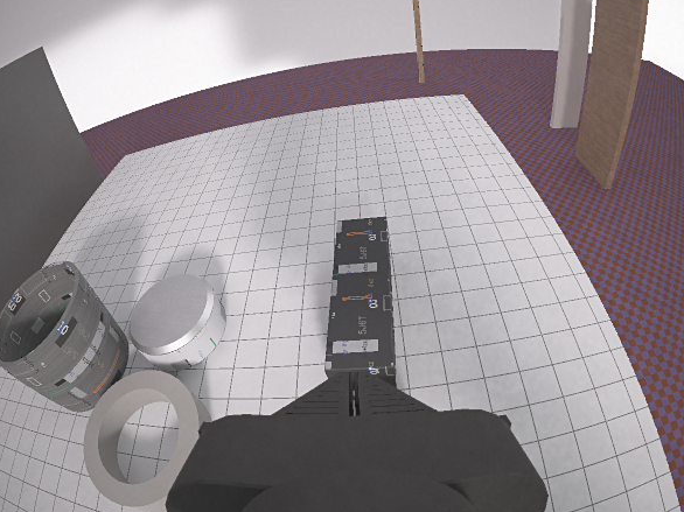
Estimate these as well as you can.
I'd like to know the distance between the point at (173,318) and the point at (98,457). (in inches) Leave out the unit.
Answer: 5.0
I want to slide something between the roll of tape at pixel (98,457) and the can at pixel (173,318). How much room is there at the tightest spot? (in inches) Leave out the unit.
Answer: 0.4
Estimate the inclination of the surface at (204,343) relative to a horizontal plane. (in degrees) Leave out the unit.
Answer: 90
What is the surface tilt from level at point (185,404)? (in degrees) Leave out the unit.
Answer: 0
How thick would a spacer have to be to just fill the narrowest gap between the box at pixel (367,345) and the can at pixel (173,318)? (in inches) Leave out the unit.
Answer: 3.9
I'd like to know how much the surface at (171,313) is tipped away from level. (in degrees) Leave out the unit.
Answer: 0
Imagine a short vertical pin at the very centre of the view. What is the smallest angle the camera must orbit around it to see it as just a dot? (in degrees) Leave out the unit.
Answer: 46
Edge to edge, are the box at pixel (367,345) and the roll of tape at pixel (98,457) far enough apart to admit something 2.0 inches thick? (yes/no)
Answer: yes
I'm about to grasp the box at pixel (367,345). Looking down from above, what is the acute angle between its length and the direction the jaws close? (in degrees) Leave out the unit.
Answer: 87
